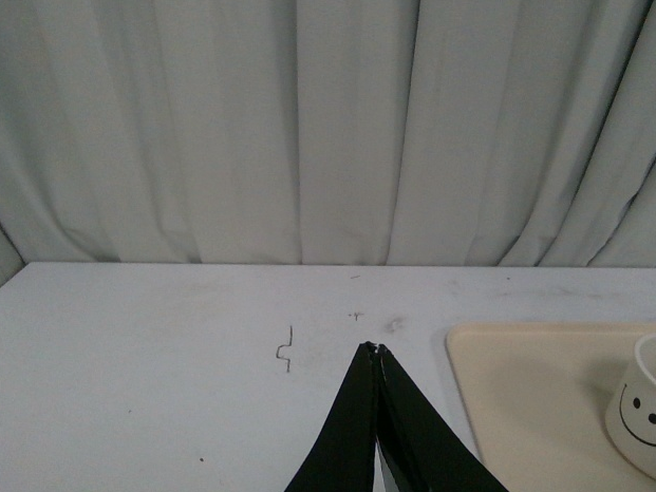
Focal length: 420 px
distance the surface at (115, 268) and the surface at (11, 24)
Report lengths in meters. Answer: 0.309 m
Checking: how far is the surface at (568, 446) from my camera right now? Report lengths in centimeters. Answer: 35.6 cm
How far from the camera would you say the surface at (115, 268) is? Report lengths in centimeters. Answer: 59.6 cm
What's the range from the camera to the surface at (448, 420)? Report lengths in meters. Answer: 0.380 m
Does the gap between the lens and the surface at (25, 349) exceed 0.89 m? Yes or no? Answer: no
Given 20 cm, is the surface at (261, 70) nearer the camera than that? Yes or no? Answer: no
